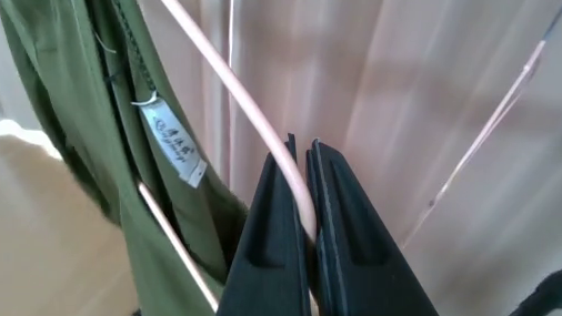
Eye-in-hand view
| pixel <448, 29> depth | 58.6 cm. |
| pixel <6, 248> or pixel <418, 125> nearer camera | Pixel <418, 125>. |
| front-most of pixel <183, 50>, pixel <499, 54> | Pixel <499, 54>. |
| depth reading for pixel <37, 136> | 135.2 cm. |
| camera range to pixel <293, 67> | 72.6 cm. |
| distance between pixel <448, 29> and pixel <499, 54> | 9.2 cm. |
